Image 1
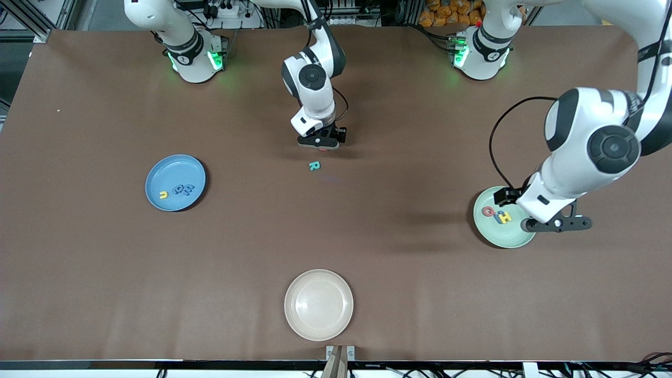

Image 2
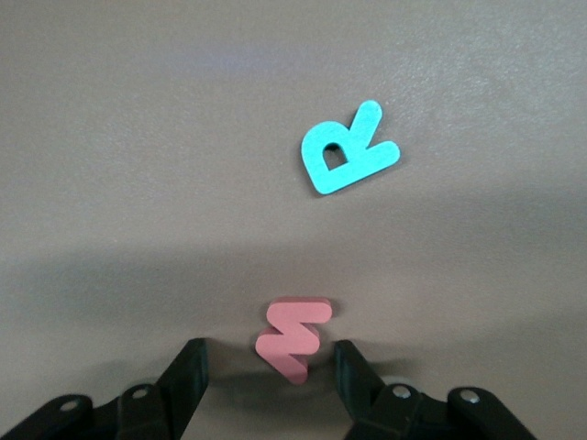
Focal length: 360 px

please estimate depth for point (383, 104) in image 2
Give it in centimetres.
Looks like 13.7 cm.
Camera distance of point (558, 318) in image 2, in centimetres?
Estimated at 14.2 cm.
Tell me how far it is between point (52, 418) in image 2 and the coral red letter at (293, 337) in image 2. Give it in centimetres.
~8.1 cm
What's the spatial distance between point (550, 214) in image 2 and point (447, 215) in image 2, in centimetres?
It's about 4.0 cm.
